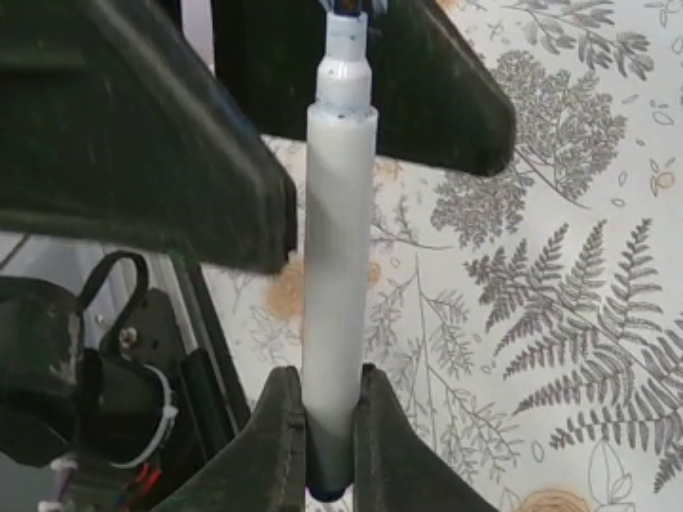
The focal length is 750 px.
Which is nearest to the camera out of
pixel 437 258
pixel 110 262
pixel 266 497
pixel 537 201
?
pixel 266 497

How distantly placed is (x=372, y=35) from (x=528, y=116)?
260 mm

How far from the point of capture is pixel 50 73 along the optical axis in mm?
99

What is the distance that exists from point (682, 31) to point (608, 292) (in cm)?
13.1

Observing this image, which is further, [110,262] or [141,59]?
[110,262]

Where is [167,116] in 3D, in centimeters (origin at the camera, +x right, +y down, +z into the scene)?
(-2.1, -1.6, 8.9)

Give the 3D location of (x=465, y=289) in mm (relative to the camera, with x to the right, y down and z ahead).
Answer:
(61, 16, 364)

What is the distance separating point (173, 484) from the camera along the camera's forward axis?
43.6 centimetres

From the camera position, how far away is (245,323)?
1.499ft

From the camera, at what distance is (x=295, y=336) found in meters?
0.425

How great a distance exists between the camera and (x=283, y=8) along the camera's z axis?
0.155 m

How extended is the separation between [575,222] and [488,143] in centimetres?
22.0

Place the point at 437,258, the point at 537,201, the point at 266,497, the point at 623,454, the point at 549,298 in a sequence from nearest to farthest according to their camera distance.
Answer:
the point at 266,497 < the point at 623,454 < the point at 549,298 < the point at 537,201 < the point at 437,258

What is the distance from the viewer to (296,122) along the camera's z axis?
0.163 meters

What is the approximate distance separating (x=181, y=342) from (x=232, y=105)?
41.8 cm

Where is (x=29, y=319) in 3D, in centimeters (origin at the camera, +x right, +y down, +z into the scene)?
(-16.0, 3.3, 37.9)

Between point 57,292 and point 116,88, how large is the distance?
33.5cm

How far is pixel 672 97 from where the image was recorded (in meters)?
0.337

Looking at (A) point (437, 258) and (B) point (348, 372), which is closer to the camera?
(B) point (348, 372)

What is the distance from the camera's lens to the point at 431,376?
355 millimetres

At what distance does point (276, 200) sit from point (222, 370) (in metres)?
0.379

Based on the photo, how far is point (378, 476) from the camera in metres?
0.090

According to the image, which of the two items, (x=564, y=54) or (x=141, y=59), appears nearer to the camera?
(x=141, y=59)
